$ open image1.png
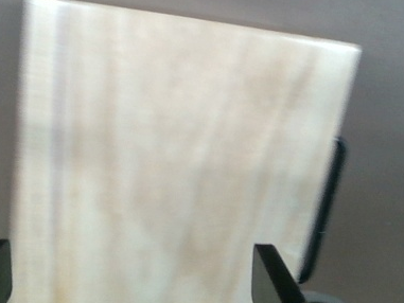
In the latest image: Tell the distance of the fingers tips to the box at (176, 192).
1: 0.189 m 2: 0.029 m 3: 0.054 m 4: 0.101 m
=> 1
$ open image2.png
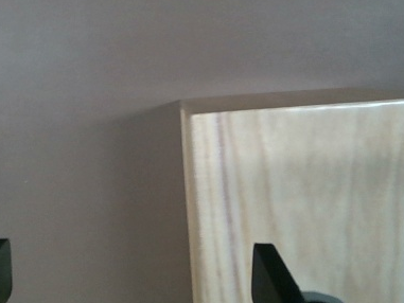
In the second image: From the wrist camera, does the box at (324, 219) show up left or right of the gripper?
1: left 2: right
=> 2
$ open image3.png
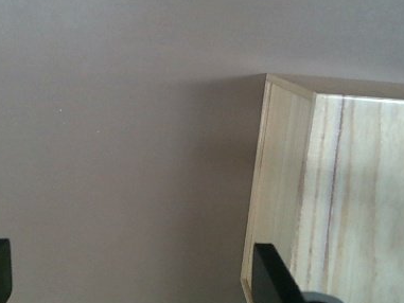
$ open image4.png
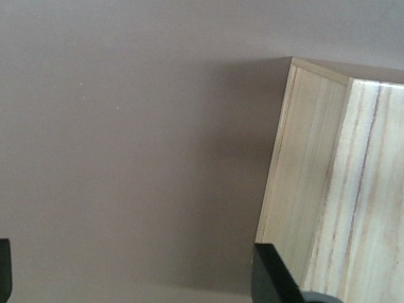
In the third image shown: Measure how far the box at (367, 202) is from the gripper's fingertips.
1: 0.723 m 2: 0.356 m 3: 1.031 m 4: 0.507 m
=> 2
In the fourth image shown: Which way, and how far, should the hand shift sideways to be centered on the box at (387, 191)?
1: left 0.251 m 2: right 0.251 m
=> 2
